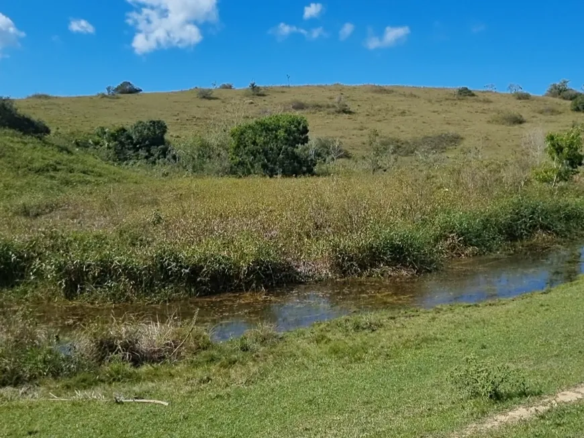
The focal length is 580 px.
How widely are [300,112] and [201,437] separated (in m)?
59.5

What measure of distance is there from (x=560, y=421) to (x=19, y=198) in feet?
75.7

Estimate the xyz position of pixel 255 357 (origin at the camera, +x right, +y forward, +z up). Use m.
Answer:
(-0.62, 9.87, -2.36)

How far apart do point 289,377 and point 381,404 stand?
204cm

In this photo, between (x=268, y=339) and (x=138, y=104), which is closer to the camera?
(x=268, y=339)

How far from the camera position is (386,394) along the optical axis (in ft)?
23.1

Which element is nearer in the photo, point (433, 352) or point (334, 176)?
point (433, 352)

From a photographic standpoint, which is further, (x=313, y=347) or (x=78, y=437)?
(x=313, y=347)

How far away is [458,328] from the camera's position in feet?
34.6

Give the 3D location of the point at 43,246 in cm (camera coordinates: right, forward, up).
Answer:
(-665, 1545, -74)

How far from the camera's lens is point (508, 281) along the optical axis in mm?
16375

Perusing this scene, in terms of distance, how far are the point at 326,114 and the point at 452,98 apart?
18894mm

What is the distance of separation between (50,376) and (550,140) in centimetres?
2511

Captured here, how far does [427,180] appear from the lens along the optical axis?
25.4 m

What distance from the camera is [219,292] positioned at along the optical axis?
15.2 m

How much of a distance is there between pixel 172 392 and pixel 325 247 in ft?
29.8

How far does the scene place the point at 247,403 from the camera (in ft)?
23.9

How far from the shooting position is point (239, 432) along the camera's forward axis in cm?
623

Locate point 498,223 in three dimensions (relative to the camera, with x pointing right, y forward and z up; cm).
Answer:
(759, 2125, -15)

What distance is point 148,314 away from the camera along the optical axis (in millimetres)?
13516

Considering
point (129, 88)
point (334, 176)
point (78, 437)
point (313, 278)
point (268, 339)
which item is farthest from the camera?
point (129, 88)

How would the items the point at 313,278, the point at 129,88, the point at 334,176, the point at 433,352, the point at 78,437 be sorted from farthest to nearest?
the point at 129,88 → the point at 334,176 → the point at 313,278 → the point at 433,352 → the point at 78,437

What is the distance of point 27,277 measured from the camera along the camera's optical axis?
14.9 meters
